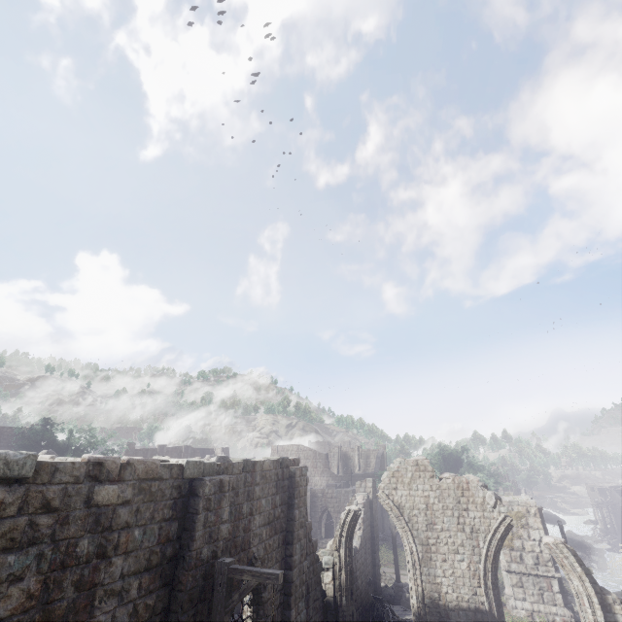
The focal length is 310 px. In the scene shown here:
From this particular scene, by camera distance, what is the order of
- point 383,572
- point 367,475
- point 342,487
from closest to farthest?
point 383,572, point 342,487, point 367,475

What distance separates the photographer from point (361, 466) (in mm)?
62281

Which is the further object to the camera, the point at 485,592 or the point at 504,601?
the point at 504,601

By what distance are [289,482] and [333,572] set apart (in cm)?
583

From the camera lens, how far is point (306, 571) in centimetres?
1266

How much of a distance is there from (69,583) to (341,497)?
34870 mm

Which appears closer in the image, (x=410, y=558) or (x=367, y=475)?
(x=410, y=558)

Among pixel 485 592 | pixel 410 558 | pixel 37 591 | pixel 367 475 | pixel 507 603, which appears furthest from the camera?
pixel 367 475

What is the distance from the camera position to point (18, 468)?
4738mm

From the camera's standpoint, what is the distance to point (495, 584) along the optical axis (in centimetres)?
1223

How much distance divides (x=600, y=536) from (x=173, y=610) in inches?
3971

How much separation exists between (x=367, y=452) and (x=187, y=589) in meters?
62.4

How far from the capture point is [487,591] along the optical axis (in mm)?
12078

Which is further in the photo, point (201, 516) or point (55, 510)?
point (201, 516)

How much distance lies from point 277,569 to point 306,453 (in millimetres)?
50663

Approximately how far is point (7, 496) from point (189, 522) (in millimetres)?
3972

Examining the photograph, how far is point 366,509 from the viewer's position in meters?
22.3

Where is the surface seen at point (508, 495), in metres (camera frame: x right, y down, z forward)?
(16.93, 15.77, 26.62)

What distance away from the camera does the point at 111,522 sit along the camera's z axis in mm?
5887

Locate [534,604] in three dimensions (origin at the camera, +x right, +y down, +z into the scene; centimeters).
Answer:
(1330, 1753, 1855)

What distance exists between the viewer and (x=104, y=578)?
5660 millimetres

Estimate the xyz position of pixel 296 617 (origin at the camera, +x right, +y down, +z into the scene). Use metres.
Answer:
(-0.49, 10.66, 10.81)

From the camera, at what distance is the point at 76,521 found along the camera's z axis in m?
5.35
